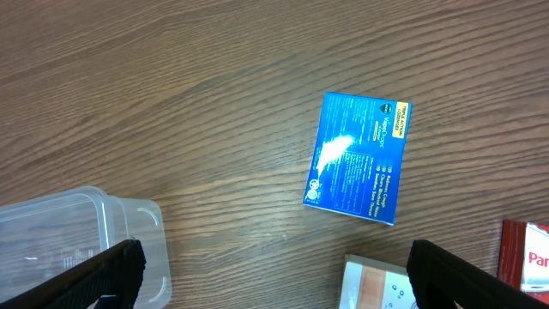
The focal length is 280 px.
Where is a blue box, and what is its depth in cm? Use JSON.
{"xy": [360, 159], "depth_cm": 25.9}
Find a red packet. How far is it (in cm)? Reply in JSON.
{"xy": [527, 252], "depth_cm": 22.0}
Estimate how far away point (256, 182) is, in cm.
29.9
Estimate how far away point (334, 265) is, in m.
0.27
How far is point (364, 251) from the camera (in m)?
0.27
